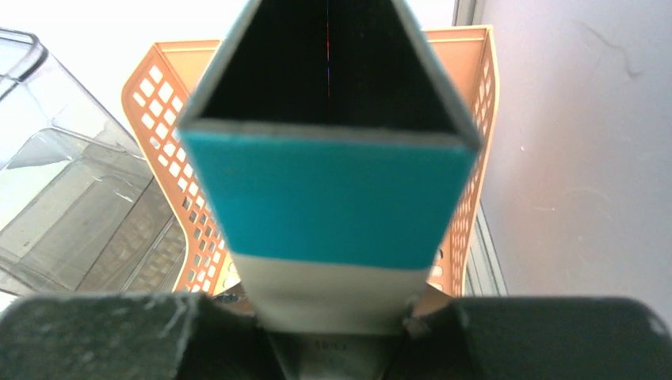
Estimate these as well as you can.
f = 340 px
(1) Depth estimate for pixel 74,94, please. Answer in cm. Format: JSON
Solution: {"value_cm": 35.6}
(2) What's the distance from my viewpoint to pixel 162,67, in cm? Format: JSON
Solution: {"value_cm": 35.3}
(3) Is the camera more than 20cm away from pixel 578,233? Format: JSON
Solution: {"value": true}
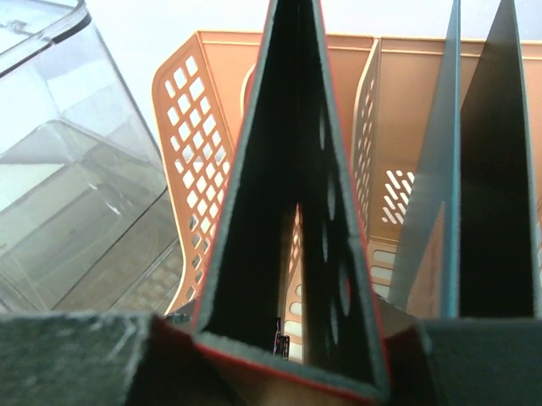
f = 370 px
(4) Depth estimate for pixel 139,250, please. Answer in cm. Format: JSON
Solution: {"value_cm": 36.1}
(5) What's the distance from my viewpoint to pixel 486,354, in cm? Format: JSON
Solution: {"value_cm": 3.1}
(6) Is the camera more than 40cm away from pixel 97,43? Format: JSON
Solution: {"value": false}
